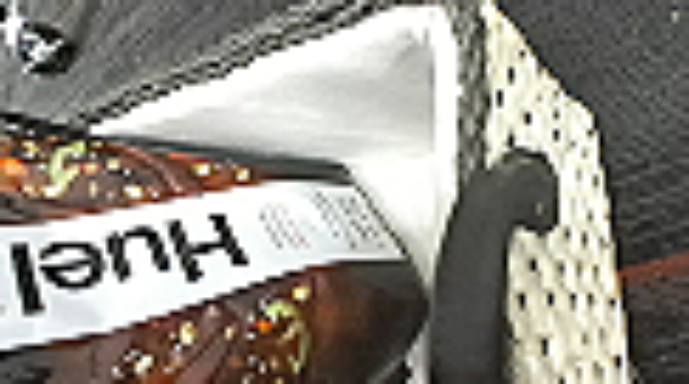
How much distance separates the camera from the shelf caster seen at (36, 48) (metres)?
0.771
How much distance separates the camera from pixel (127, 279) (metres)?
0.226
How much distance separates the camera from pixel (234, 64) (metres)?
0.230
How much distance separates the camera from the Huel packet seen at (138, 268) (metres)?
0.231
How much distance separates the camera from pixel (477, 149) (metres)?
0.146
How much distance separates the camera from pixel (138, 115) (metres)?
0.273
